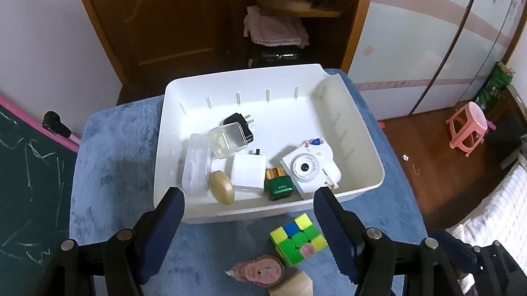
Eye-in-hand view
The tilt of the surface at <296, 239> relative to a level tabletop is 2°.
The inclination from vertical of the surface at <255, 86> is 2°.
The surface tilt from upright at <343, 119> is 4°.
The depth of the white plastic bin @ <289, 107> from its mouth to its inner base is 0.077 m.
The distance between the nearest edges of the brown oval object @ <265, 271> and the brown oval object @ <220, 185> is 0.088 m.
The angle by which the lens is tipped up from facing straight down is 29°.
